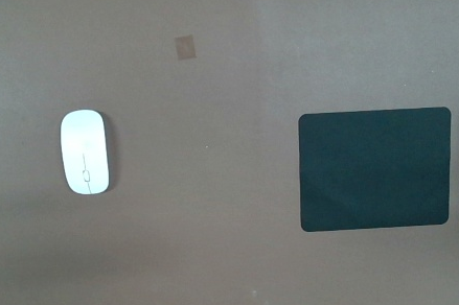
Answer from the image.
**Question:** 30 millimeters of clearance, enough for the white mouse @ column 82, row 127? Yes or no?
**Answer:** No

